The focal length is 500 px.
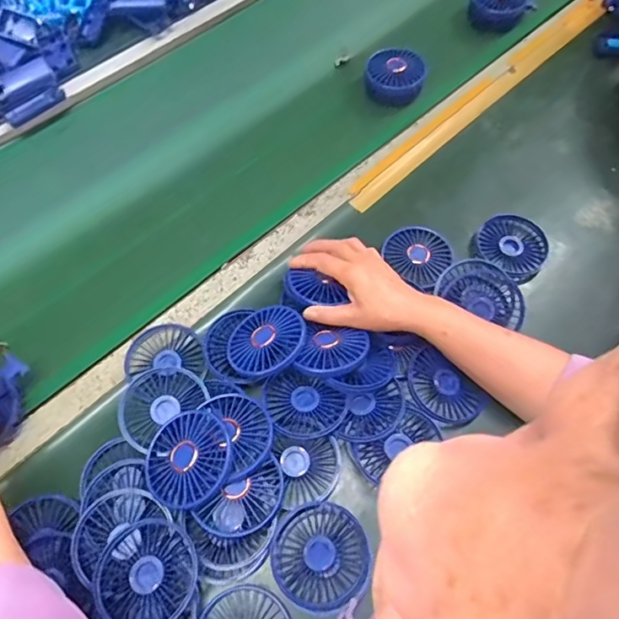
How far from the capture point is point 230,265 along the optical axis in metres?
0.612

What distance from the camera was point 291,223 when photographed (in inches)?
25.02

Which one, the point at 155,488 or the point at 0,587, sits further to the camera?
the point at 155,488

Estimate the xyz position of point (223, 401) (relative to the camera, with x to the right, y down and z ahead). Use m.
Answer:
(-0.085, 0.091, 0.493)

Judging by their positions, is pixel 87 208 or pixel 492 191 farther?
pixel 87 208

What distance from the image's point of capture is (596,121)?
2.376 ft

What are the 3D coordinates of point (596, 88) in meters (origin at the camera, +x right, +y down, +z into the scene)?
(0.422, -0.325, 0.731)

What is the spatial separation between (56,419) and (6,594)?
8.93 inches

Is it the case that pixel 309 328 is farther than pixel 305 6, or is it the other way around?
pixel 305 6

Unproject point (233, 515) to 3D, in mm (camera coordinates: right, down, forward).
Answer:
(-71, 191, 460)

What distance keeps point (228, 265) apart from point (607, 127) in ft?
1.870

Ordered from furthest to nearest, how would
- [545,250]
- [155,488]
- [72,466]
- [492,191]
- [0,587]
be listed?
[492,191]
[545,250]
[72,466]
[155,488]
[0,587]

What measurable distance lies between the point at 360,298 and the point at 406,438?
5.85 inches

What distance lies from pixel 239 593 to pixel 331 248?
35.6 centimetres

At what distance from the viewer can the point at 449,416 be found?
0.518 meters

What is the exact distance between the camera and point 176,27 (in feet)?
2.656

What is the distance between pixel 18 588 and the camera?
0.332m

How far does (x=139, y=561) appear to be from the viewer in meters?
0.442

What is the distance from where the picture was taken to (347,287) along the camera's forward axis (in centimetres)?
52.5

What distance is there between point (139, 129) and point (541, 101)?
626mm

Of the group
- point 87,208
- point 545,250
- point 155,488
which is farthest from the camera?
point 87,208

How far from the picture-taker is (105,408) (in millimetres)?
535

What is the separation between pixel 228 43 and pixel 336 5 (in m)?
0.378
